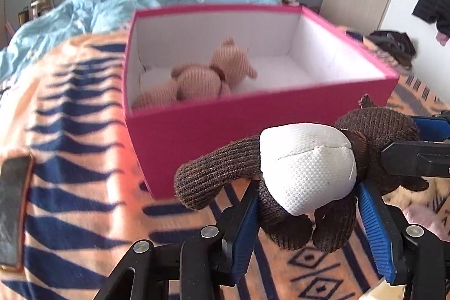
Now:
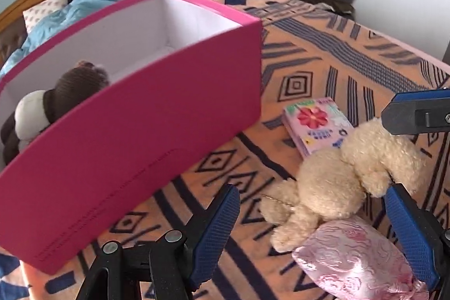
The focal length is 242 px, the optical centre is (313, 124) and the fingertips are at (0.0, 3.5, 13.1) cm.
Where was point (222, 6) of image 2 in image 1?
[362, 50]
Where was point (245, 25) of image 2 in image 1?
[388, 78]
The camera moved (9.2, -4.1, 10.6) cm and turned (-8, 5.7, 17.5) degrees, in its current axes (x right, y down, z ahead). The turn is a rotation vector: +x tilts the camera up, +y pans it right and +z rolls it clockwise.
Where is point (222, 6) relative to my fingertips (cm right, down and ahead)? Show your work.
In image 1: (362, 50)
Lens distortion: too large to triangulate
Depth ~ 19.4 cm
Right of the camera ~ -8.5 cm
Down from the camera ~ -11.1 cm
Offset = (right, down, depth) - fingertips = (-8.5, -11.1, 19.4) - (0.0, 3.5, 13.1) = (-8.5, -14.6, 6.3) cm
Would the fingertips close on that exact spot? no
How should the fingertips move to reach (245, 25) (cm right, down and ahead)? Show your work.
In image 1: (388, 78)
Lens distortion: too large to triangulate
Depth ~ 16.2 cm
Right of the camera ~ -5.0 cm
Down from the camera ~ -7.3 cm
Offset = (right, down, depth) - fingertips = (-5.0, -7.3, 16.2) - (0.0, 3.5, 13.1) = (-5.0, -10.8, 3.1) cm
Would the fingertips close on that exact spot? no
